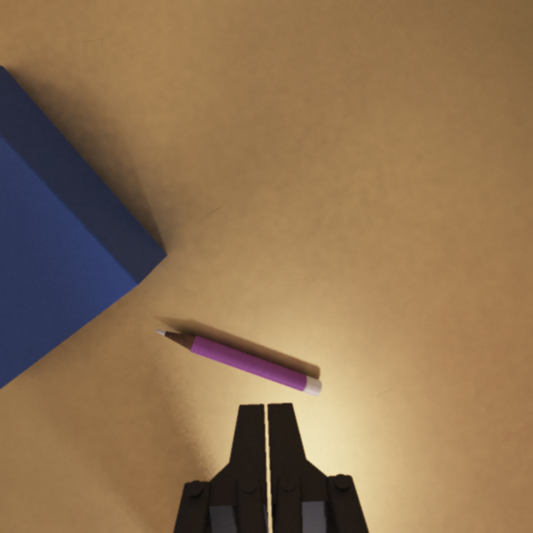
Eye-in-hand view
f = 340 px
Operator: Does the end effector need a leftward or rightward shift to align with the marker?
Robot: Left.
Operator: How far should the hand move laterally to line up with the surface at (17, 54)?
Robot: Left: 0.139m.
Operator: Does the surface at (194, 105) sit on the left-hand side of the gripper in this picture?
Robot: Yes.
Operator: Give me the fingertip distance to the surface at (246, 148).
Robot: 0.155m.
